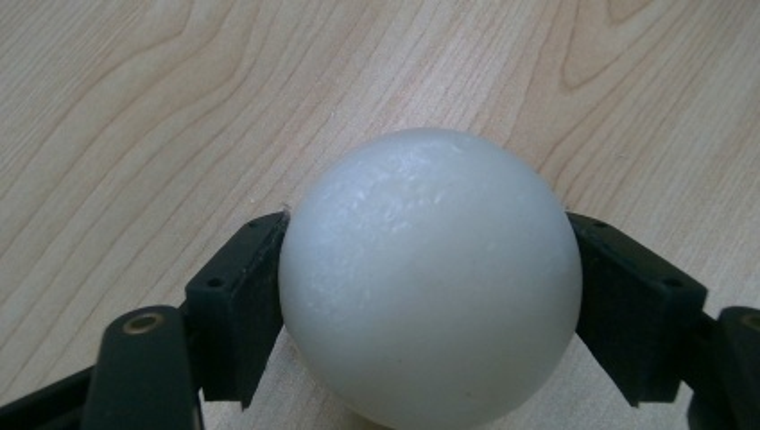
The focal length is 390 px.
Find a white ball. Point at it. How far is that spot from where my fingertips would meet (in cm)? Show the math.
Where the fingertips would meet: at (413, 241), depth ~ 11.4 cm
White ball: at (431, 260), depth ~ 7.0 cm
Forward = object depth - fingertip depth = 7.0 - 11.4 = -4.4 cm
Right of the fingertips ~ 0.0 cm
Down from the fingertips ~ 0.1 cm
Distance = sqrt(forward**2 + right**2 + down**2) = sqrt((-4.4)**2 + 0.0**2 + 0.1**2) = 4.4 cm
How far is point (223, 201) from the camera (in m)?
0.12
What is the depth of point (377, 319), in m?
0.07
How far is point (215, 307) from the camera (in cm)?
6.6
